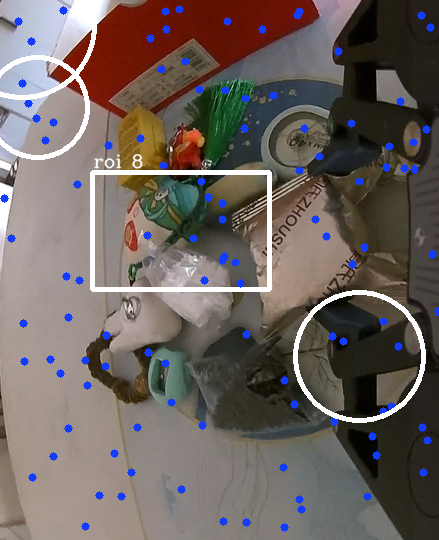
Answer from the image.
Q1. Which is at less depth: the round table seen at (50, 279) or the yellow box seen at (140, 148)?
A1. Between the round table seen at (50, 279) and the yellow box seen at (140, 148), the one that comes first in depth is the yellow box.

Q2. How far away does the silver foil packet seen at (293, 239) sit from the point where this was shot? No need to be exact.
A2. The distance from the camera to the silver foil packet seen at (293, 239) comes out to 142 mm.

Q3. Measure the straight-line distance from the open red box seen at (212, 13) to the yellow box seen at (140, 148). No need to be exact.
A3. The vector from the open red box seen at (212, 13) to the yellow box seen at (140, 148) has a length of 122 mm.

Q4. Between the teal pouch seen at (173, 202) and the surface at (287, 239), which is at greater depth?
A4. Of the pair the teal pouch seen at (173, 202) and the surface at (287, 239), the one farther out is the teal pouch seen at (173, 202).

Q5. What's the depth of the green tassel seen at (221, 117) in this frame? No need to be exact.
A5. The camera is separated from the green tassel seen at (221, 117) by 240 mm.

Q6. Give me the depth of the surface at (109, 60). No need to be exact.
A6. The range from the camera to the surface at (109, 60) is 227 mm.

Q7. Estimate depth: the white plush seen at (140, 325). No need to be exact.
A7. The distance between the lens and the white plush seen at (140, 325) is 217 mm.

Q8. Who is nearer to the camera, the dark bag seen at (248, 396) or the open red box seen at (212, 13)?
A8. Out of the dark bag seen at (248, 396) and the open red box seen at (212, 13), closest to the camera is the dark bag.

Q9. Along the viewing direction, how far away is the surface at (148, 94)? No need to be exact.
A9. The distance between the lens and the surface at (148, 94) is 273 mm.

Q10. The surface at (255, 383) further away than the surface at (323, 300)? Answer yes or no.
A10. yes

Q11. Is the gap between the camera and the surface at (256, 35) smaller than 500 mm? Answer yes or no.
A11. yes

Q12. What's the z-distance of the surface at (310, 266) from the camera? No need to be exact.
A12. Seen from the camera, the surface at (310, 266) lies at a depth of 138 mm.

